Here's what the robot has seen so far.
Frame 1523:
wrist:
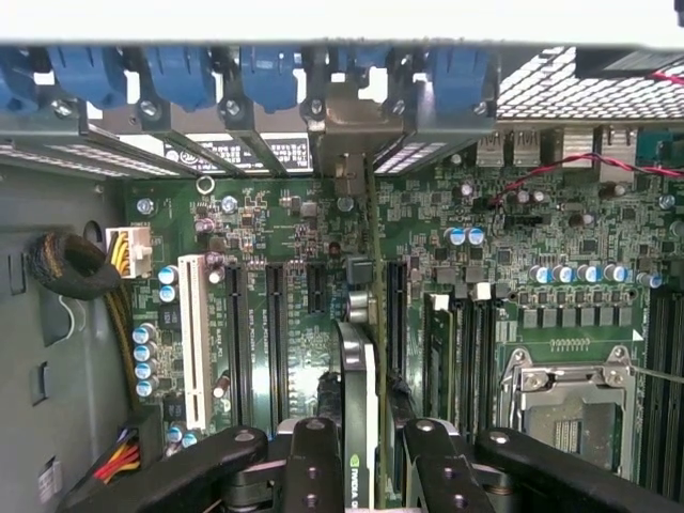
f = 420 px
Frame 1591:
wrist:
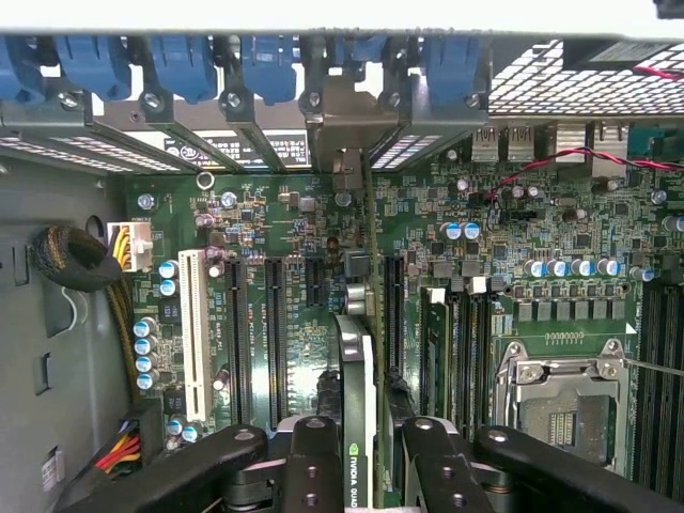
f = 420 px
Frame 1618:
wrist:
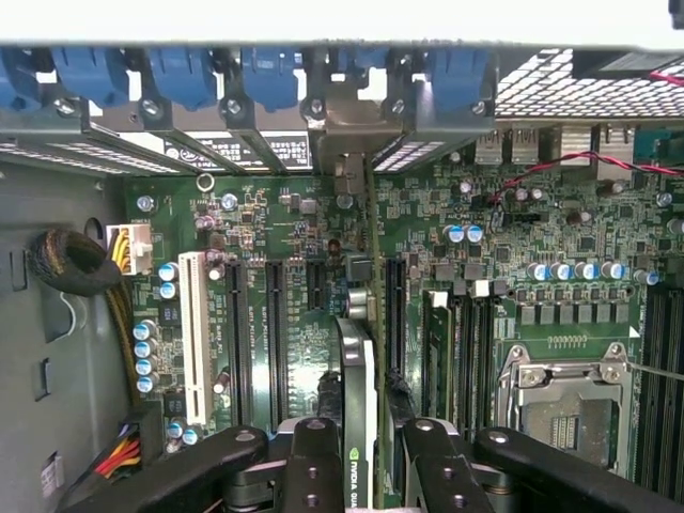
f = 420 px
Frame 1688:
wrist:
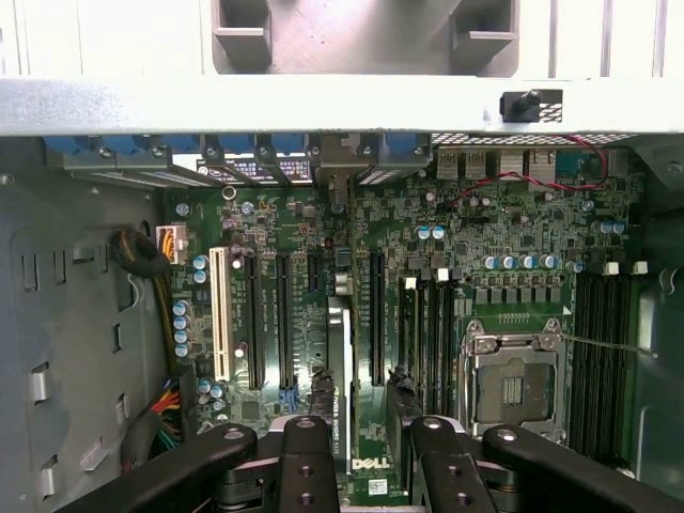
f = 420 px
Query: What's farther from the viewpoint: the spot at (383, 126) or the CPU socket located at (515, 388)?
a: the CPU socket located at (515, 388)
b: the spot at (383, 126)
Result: a
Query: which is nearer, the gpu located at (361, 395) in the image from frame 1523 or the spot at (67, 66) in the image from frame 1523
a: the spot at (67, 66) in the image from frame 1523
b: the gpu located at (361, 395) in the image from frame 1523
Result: a
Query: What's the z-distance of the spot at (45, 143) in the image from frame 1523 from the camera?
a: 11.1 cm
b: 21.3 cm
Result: a
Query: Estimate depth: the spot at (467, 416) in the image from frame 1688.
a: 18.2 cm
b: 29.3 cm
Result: b
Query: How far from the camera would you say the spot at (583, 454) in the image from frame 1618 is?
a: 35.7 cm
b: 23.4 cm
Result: b
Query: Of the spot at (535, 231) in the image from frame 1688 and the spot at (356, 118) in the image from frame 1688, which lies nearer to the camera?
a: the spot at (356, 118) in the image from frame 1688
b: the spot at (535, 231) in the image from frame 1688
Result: a
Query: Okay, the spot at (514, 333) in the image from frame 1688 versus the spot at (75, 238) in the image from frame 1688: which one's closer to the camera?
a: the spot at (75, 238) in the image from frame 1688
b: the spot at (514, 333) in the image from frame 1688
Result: a
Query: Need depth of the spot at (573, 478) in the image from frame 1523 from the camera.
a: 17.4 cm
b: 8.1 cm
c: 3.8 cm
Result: b
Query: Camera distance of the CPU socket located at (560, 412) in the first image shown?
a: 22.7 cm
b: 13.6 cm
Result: a
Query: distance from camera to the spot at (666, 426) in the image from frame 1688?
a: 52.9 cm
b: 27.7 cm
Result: b
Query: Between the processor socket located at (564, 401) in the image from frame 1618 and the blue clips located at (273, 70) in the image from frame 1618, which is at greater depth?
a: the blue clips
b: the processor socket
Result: b
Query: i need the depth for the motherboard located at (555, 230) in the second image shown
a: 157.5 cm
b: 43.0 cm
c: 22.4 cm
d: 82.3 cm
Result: c
